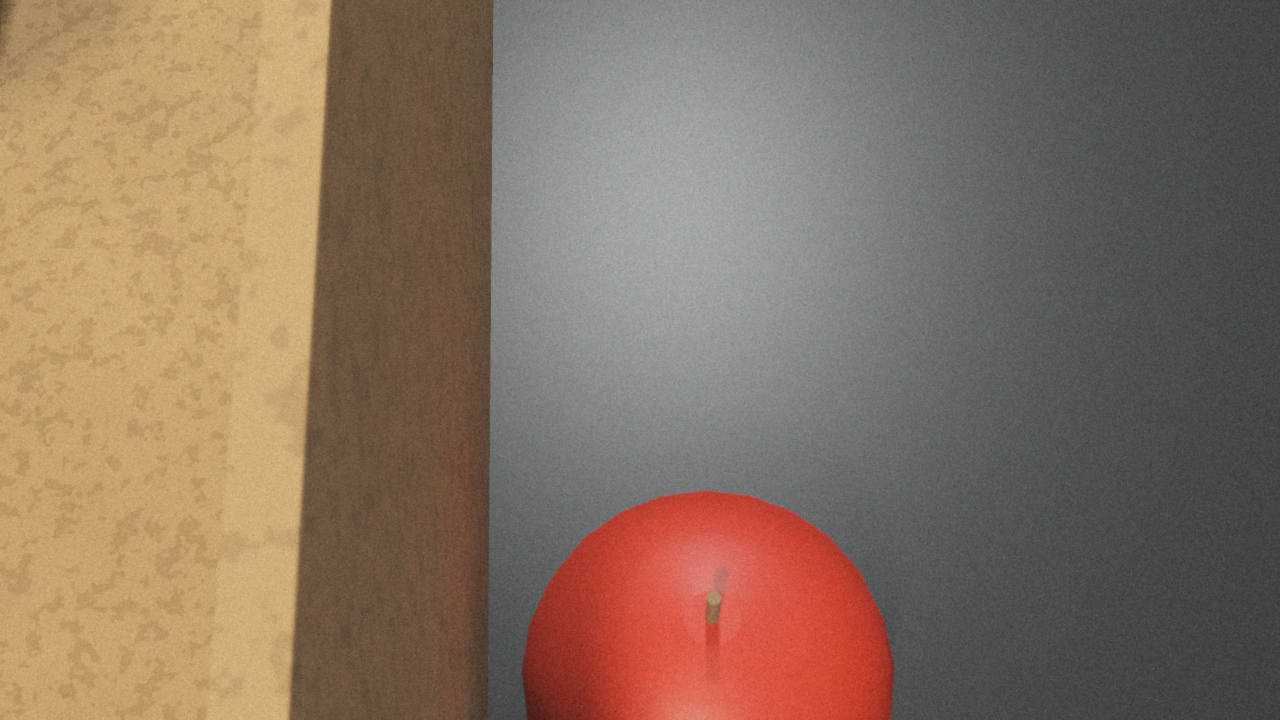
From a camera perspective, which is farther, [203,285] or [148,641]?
[203,285]

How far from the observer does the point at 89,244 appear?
443 mm

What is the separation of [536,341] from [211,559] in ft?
0.293

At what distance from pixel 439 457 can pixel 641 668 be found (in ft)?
0.184

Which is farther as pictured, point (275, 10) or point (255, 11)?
point (255, 11)

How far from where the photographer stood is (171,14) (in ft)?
1.559

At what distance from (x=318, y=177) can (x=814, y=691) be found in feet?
0.563

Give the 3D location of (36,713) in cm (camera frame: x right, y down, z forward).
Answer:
(-12.7, 7.4, 38.9)

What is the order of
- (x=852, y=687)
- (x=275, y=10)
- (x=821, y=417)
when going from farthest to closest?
1. (x=821, y=417)
2. (x=852, y=687)
3. (x=275, y=10)

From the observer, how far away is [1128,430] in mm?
422

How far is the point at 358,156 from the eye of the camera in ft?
0.727

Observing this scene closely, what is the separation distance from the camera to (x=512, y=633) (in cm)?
40.0

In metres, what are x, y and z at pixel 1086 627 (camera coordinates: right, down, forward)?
(0.097, 0.058, 0.400)

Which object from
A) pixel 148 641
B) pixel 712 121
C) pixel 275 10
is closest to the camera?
pixel 275 10

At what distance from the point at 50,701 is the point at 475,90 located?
16.0cm

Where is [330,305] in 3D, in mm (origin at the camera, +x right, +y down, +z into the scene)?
(-33, -6, 197)

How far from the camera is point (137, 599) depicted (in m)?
0.401

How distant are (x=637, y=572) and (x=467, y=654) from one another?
0.122ft

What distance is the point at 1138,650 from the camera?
1.303 ft

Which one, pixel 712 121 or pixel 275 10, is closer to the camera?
pixel 275 10

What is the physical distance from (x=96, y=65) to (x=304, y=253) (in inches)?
12.00

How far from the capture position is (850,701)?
0.335 meters

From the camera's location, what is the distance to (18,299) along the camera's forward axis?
1.431 feet
